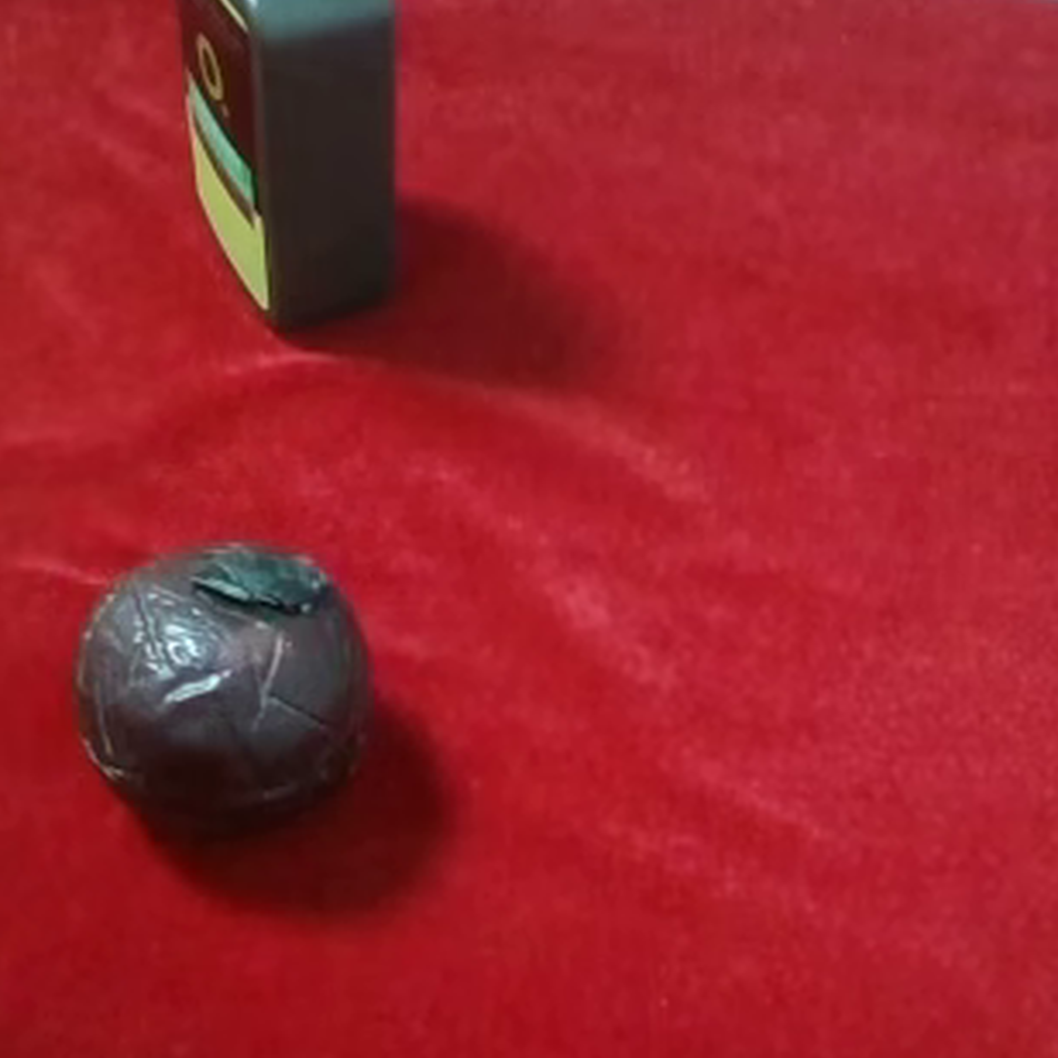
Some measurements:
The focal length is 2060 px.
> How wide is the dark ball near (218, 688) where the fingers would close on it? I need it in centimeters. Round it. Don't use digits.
Six centimetres.
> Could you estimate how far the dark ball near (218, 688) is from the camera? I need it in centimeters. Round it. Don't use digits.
Thirty-nine centimetres.
